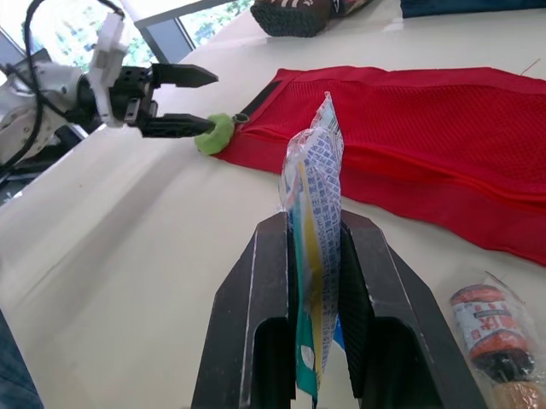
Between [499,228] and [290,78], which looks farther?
[290,78]

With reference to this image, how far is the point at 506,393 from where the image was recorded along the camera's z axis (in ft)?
0.495

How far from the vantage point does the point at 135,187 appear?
1.487ft

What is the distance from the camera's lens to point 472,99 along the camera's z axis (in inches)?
11.29

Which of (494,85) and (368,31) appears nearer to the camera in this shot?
(494,85)

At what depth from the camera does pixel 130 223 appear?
15.67 inches

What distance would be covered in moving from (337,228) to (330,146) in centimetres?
2.2

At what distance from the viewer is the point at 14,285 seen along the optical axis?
0.415 metres

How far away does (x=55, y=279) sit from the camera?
0.387 m

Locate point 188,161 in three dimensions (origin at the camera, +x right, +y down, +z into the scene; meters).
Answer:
(-0.115, -0.058, 0.443)

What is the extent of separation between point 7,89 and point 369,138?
0.365m

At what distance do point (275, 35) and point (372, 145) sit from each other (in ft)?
1.438

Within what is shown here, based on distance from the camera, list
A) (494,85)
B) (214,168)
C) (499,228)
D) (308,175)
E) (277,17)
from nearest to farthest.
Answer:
(308,175)
(499,228)
(494,85)
(214,168)
(277,17)

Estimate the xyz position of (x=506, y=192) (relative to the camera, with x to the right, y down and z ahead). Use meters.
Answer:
(0.153, -0.008, 0.216)

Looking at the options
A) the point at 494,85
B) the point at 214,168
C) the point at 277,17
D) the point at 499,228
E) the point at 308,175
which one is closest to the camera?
the point at 308,175

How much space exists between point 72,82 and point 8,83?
0.059 metres

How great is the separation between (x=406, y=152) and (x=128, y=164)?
1.352 feet

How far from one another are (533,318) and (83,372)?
0.330 m

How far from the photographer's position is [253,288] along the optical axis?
0.063 meters

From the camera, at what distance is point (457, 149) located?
0.258 m

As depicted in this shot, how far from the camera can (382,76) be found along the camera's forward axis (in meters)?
0.373

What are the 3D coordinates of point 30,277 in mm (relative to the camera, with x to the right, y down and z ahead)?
(-307, 91, 412)

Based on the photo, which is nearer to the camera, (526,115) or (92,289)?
(526,115)
